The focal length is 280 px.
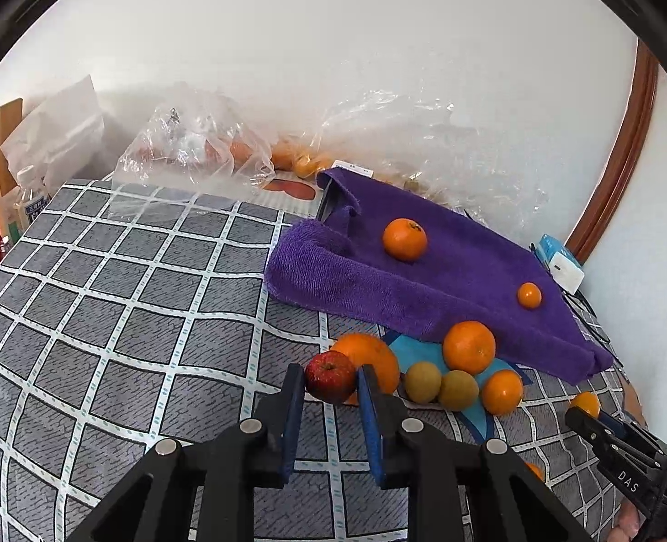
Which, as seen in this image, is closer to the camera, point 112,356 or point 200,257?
point 112,356

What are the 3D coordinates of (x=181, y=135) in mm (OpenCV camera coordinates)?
(-169, -157, 258)

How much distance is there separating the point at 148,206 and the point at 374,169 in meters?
0.305

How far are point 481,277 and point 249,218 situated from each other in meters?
0.263

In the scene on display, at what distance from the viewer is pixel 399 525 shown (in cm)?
8.7

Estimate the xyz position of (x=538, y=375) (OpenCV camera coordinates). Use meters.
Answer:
(0.199, 0.094, 0.204)

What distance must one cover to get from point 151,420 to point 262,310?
0.301 ft

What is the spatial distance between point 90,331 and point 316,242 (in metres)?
0.154

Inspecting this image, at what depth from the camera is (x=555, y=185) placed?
480mm

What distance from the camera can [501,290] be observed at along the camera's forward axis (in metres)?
0.295

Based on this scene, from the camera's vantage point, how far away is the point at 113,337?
0.120m

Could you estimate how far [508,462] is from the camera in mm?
50

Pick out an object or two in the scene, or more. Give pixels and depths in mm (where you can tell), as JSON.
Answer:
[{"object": "big orange", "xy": [371, 358]}, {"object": "red apple", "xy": [330, 377], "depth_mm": 113}]

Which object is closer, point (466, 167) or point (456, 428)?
point (456, 428)

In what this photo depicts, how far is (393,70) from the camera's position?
372 millimetres

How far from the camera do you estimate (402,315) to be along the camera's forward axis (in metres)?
0.187

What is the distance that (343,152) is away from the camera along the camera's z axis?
390 millimetres
